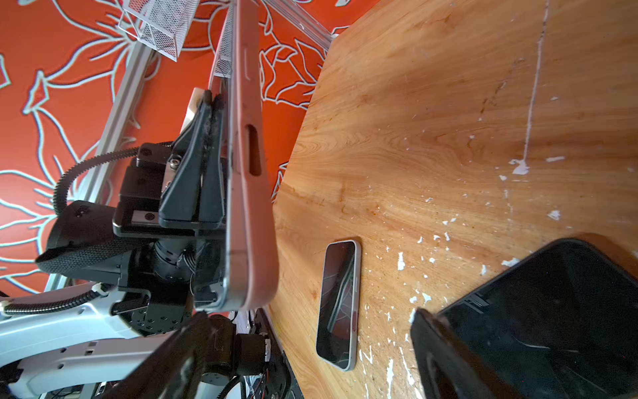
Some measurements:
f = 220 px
With respect to the gripper tips, the lateral displacement of the phone at (342,265) is 48 mm to the right.
Along the tool axis, the phone at (342,265) sits beyond the tool tip by 188 mm.
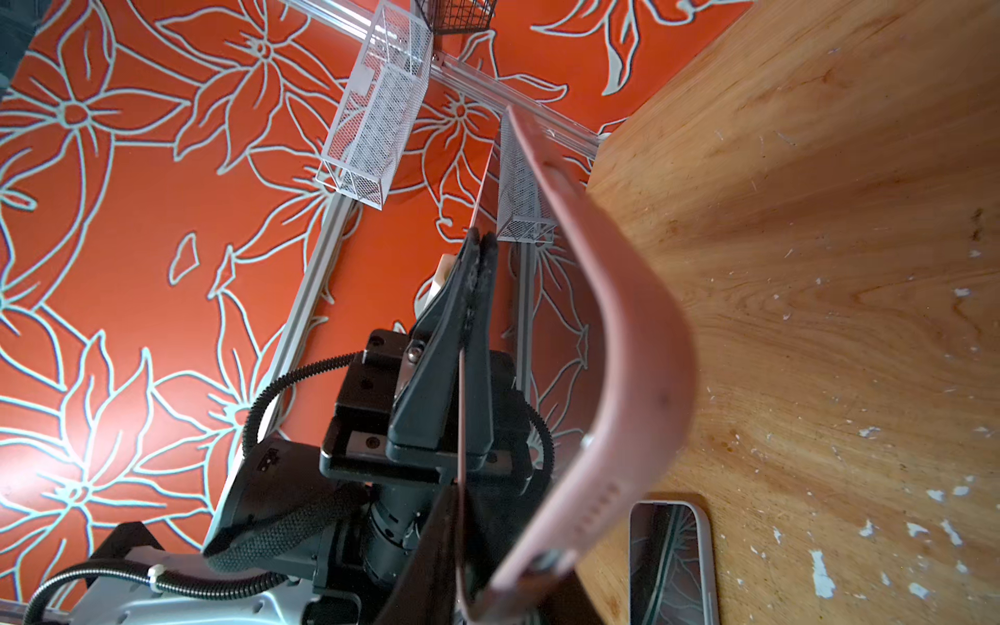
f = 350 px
With respect to the gripper tips, the lateral displacement of the phone at (672,563) is 134 mm to the right.
Along the tool axis, the phone at (672,563) sits beyond the tool tip by 83 mm.
